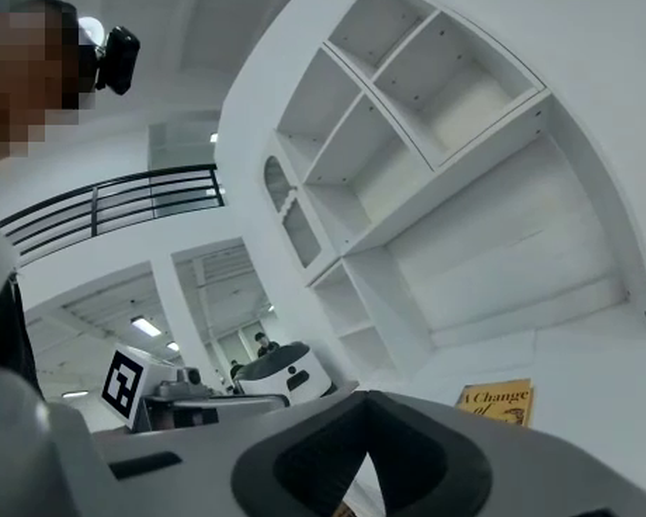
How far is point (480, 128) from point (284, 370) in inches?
57.61

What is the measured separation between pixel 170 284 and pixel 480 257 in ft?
8.027

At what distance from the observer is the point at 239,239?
2.534 m

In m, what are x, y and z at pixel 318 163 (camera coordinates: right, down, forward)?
(-0.024, -0.337, 0.743)

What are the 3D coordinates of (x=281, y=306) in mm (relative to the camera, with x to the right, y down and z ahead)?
(-405, 458, 2027)

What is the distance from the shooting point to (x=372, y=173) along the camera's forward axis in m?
0.839

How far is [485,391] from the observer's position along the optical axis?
318 mm

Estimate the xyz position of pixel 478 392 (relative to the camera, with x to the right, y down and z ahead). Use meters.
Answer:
(0.330, 0.292, 0.328)

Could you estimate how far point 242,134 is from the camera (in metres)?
1.914

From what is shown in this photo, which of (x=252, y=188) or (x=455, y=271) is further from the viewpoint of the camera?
(x=252, y=188)

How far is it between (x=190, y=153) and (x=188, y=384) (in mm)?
4492

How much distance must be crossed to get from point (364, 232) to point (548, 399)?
0.613 metres

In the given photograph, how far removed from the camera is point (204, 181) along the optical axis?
9.479 ft

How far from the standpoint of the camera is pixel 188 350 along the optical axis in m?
1.740

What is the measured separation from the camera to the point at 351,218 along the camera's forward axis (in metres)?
0.854

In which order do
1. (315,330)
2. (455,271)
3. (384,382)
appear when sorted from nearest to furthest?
(455,271), (384,382), (315,330)

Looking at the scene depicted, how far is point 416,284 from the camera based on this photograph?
2.599 ft

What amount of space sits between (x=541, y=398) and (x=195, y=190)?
3.521 metres

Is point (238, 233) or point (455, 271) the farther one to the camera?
point (238, 233)

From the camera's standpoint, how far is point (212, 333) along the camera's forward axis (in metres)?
4.980

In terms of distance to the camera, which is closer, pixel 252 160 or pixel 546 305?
pixel 546 305

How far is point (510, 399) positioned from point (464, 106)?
0.800 meters

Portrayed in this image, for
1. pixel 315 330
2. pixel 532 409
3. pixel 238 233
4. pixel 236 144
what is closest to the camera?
pixel 532 409
